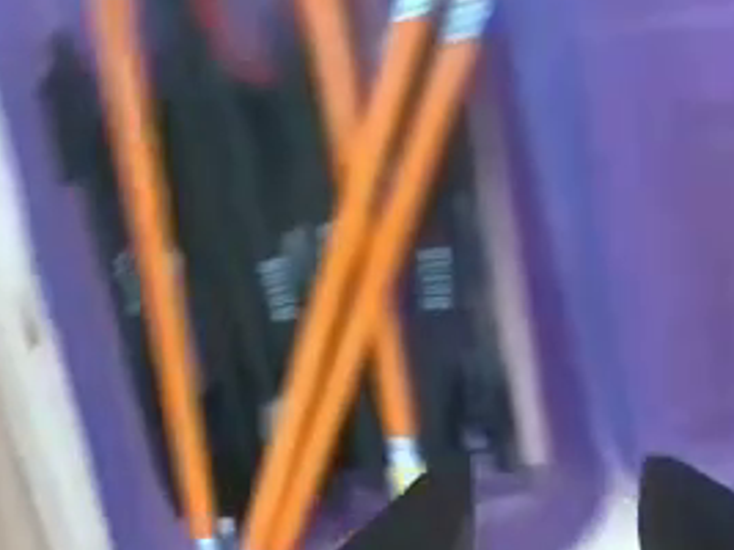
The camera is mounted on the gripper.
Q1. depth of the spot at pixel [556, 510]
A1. It's 258 millimeters away.

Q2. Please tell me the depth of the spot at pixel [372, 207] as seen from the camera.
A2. About 254 millimeters.

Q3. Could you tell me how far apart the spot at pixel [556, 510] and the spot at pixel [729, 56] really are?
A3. Around 153 millimeters.

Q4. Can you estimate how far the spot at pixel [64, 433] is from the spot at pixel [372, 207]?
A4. roughly 117 millimeters

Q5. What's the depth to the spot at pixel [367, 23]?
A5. Somewhere near 261 millimeters.

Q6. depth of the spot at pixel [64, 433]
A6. 280 millimeters from the camera.

